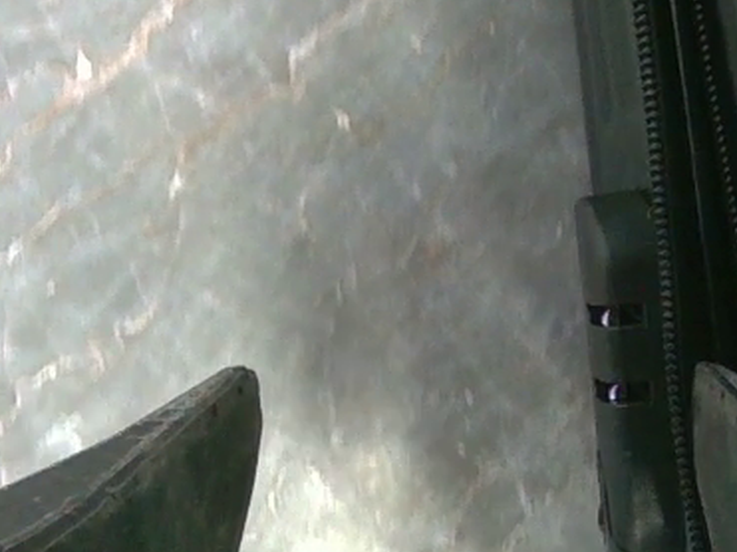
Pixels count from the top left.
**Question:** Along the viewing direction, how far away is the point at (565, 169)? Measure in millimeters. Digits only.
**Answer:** 256

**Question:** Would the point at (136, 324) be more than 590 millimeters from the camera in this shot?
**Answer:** no

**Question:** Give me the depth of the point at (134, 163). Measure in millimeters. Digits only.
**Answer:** 270

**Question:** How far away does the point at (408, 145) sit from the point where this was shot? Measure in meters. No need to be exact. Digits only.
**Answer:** 0.26

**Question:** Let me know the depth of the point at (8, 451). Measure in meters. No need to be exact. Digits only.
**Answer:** 0.27

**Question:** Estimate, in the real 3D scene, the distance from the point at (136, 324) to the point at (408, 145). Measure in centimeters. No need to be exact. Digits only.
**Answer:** 10

